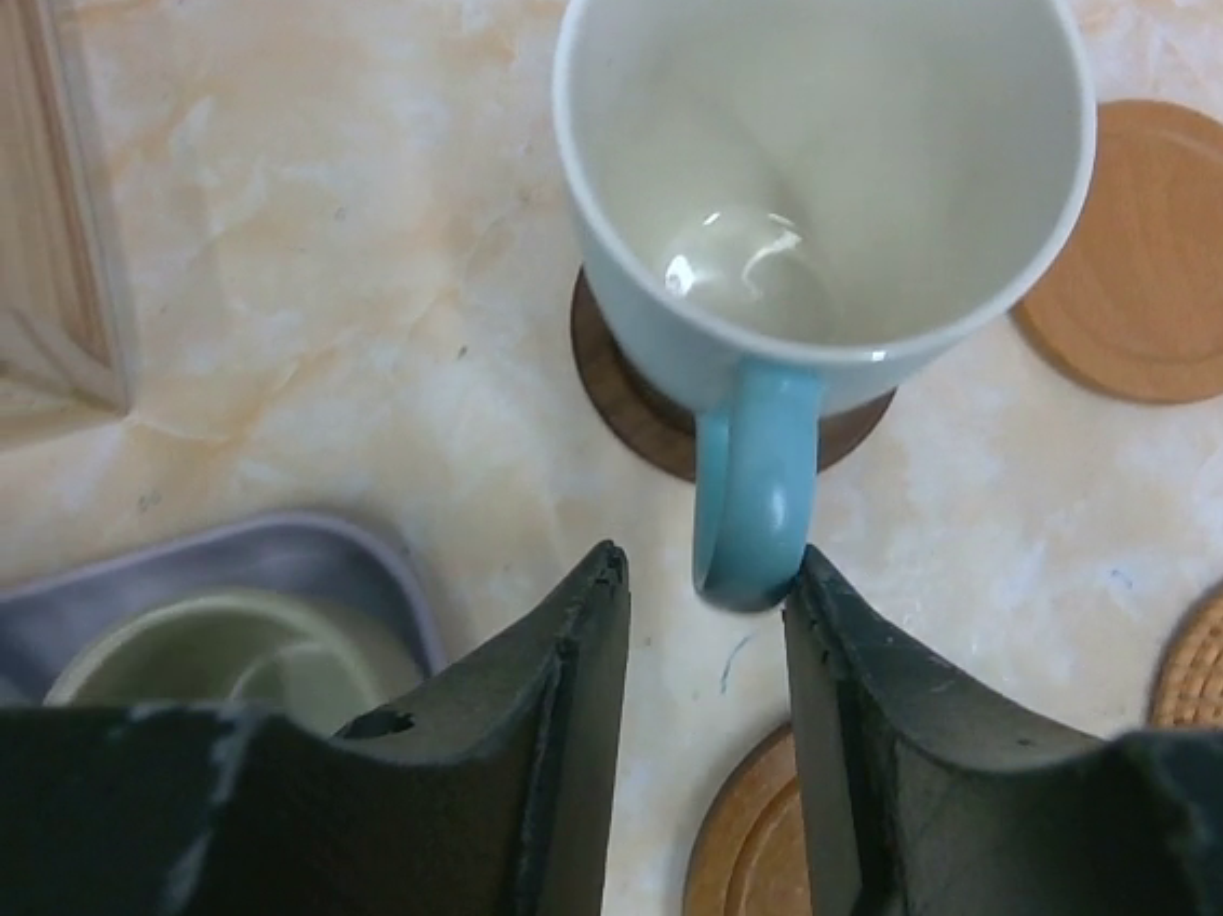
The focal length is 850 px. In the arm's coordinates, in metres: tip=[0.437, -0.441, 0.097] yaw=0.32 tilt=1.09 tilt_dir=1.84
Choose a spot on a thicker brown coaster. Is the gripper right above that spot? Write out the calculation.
Thicker brown coaster: pixel (746, 899)
Where the gripper would land: (707, 565)
Offset right in the picture ≈ 0.014 m
Offset up in the picture ≈ -0.073 m
Picture right, in the arm's axes = (cos(yaw), sin(yaw)) = (cos(0.32), sin(0.32)) = (0.949, 0.315)
Picture up, in the arm's axes = (-sin(yaw), cos(yaw)) = (-0.315, 0.949)
Move = offset right × picture right + offset up × picture up = 0.014 × (0.949, 0.315) + (-0.073) × (-0.315, 0.949) = (0.036, -0.065) m
Goal = tip + move = (0.437, -0.441) + (0.036, -0.065) = (0.473, -0.506) m
Length of the move = √(0.036² + (-0.065)²) = 0.074 m
Lined up (within 0.02 m)? 0.074 ≥ 0.02, so no
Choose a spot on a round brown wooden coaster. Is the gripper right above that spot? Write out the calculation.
Round brown wooden coaster: pixel (1170, 299)
Where the gripper would land: (707, 565)
Offset right in the picture ≈ 0.135 m
Offset up in the picture ≈ 0.080 m
Picture right, in the arm's axes = (cos(yaw), sin(yaw)) = (cos(0.32), sin(0.32)) = (0.949, 0.315)
Picture up, in the arm's axes = (-sin(yaw), cos(yaw)) = (-0.315, 0.949)
Move = offset right × picture right + offset up × picture up = 0.135 × (0.949, 0.315) + 0.080 × (-0.315, 0.949) = (0.103, 0.118) m
Goal = tip + move = (0.437, -0.441) + (0.103, 0.118) = (0.540, -0.323) m
Length of the move = √(0.103² + 0.118²) = 0.157 m
Lined up (within 0.02 m)? 0.157 ≥ 0.02, so no
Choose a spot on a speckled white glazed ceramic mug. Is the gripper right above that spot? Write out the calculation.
Speckled white glazed ceramic mug: pixel (876, 100)
Where the gripper would land: (707, 565)
Offset right in the picture ≈ 0.034 m
Offset up in the picture ≈ 0.092 m
Picture right, in the arm's axes = (cos(yaw), sin(yaw)) = (cos(0.32), sin(0.32)) = (0.949, 0.315)
Picture up, in the arm's axes = (-sin(yaw), cos(yaw)) = (-0.315, 0.949)
Move = offset right × picture right + offset up × picture up = 0.034 × (0.949, 0.315) + 0.092 × (-0.315, 0.949) = (0.003, 0.098) m
Goal = tip + move = (0.437, -0.441) + (0.003, 0.098) = (0.440, -0.343) m
Length of the move = √(0.003² + 0.098²) = 0.098 m
Lined up (within 0.02 m)? 0.098 ≥ 0.02, so no
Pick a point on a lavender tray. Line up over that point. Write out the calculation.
Lavender tray: pixel (294, 551)
Where the gripper would land: (707, 565)
Offset right in the picture ≈ -0.098 m
Offset up in the picture ≈ 0.008 m
Picture right, in the arm's axes = (cos(yaw), sin(yaw)) = (cos(0.32), sin(0.32)) = (0.949, 0.315)
Picture up, in the arm's axes = (-sin(yaw), cos(yaw)) = (-0.315, 0.949)
Move = offset right × picture right + offset up × picture up = -0.098 × (0.949, 0.315) + 0.008 × (-0.315, 0.949) = (-0.096, -0.023) m
Goal = tip + move = (0.437, -0.441) + (-0.096, -0.023) = (0.341, -0.464) m
Length of the move = √((-0.096)² + (-0.023)²) = 0.099 m
Already lined up (within 0.02 m)? 0.099 ≥ 0.02, so no
